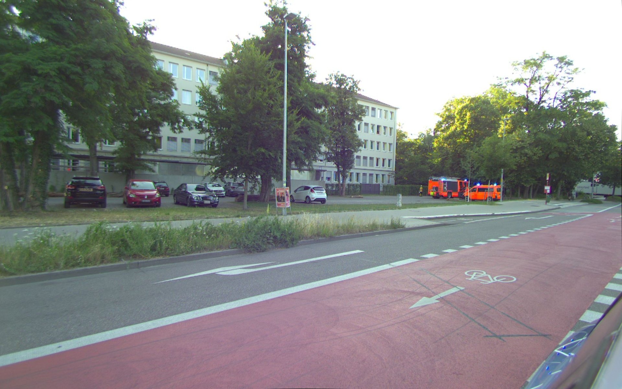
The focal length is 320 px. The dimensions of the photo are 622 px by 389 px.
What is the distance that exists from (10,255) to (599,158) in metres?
59.6

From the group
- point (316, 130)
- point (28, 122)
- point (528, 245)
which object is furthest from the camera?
point (316, 130)

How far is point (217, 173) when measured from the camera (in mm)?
17547

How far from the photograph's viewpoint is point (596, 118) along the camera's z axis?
44.8 meters

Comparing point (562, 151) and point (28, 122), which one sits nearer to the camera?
point (28, 122)

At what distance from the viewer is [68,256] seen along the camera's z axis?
6.07m

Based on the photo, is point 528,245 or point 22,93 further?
point 22,93

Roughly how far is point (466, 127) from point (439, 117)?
12.9m

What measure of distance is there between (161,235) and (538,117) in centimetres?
5302

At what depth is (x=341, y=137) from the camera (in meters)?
42.7

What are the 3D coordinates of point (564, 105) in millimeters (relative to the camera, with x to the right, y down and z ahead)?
(40904, -13017, 51046)

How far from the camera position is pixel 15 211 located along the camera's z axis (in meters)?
12.8

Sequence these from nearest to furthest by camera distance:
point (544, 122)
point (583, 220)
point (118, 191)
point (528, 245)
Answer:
1. point (528, 245)
2. point (583, 220)
3. point (118, 191)
4. point (544, 122)

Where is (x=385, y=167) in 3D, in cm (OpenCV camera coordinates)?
(1621, -464, 6656)

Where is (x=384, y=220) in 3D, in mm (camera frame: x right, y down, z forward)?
(3398, 1248, 14027)

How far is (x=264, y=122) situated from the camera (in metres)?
16.1

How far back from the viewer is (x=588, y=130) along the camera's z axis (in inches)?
1708

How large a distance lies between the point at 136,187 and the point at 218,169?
22.6 feet

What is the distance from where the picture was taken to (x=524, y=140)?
46.1m

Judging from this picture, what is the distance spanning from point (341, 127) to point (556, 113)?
3050 centimetres

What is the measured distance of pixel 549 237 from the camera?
1029 centimetres

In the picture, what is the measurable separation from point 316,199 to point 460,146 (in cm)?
4476
